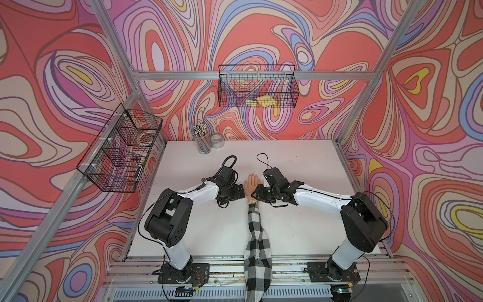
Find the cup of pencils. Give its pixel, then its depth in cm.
(203, 140), 108.5 cm
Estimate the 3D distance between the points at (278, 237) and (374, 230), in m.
0.445
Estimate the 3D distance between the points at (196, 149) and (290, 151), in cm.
60.0
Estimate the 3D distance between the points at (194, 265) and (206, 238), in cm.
11.9
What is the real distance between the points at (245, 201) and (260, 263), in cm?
29.8
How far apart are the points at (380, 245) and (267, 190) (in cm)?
59.2
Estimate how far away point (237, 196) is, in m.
0.841
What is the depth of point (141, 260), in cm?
81.3
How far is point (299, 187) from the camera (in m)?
0.644
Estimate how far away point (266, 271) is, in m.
0.710
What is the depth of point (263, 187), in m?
0.809
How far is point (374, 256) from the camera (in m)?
0.825
